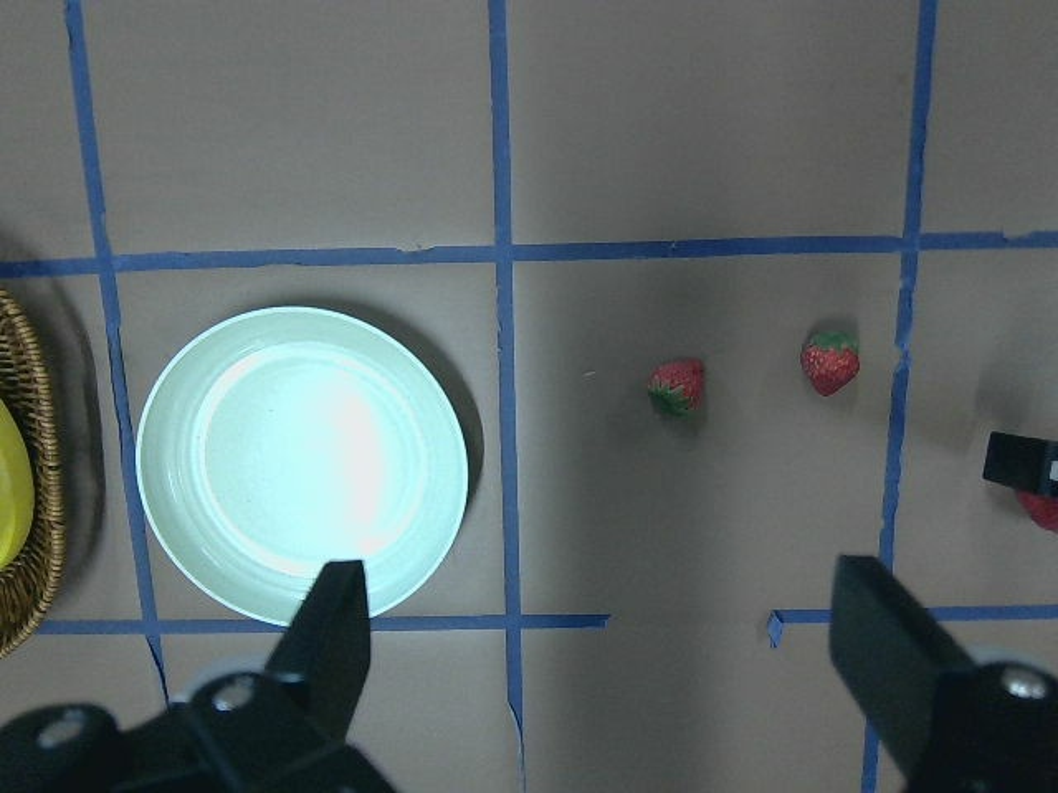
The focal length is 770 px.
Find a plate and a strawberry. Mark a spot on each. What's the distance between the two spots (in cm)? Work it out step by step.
Plate: pixel (300, 441), depth ≈ 47.3 cm
Strawberry: pixel (829, 356), depth ≈ 43.7 cm
Gap across the image ≈ 31.4 cm
Depth gap = 47.3 - 43.7 = 3.6 cm
Total distance = √(gap across the image² + depth gap²) = √(31.4² + 3.6²) = 31.6 cm
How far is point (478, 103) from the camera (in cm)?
43.7
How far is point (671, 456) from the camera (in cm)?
47.8
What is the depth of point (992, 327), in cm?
46.0
